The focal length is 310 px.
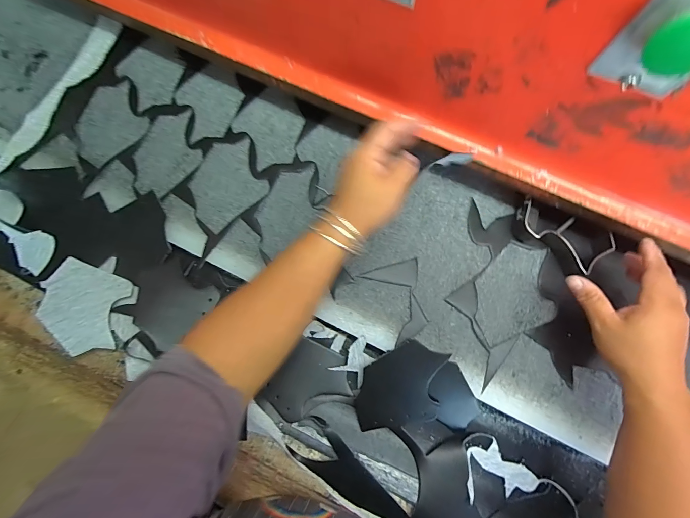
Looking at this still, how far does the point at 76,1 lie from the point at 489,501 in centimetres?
90.0

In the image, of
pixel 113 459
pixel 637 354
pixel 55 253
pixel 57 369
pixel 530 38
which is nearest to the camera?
pixel 113 459

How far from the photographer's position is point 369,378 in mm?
396

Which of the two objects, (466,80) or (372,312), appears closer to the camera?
(466,80)

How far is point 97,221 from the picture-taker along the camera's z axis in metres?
0.43

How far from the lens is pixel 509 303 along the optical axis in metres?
0.41

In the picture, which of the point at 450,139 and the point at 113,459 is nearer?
the point at 113,459

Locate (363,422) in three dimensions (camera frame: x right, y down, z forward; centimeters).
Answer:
(2.4, 20.9, 40.1)

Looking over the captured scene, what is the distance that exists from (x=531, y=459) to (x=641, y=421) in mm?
147

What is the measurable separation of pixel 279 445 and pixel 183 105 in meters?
0.49

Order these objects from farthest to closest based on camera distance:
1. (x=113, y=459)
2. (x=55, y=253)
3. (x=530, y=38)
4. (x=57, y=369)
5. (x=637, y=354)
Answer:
(x=55, y=253) > (x=57, y=369) > (x=637, y=354) > (x=530, y=38) > (x=113, y=459)

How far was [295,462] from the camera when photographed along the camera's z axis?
382 millimetres

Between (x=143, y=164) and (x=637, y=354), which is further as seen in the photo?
(x=143, y=164)

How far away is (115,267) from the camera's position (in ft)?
1.45

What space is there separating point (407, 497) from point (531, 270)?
12.64 inches

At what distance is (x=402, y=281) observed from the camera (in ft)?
1.36

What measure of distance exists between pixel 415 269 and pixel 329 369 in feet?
0.57

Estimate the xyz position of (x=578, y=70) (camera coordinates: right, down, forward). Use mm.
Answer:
(190, -153, 255)

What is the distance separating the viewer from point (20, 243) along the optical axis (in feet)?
1.35

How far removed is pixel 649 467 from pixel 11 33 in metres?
0.97

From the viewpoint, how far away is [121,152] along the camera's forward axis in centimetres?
44.9

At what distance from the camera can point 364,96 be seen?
15.17 inches

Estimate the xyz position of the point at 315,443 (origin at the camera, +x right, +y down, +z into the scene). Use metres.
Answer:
(-0.036, 0.226, 0.385)
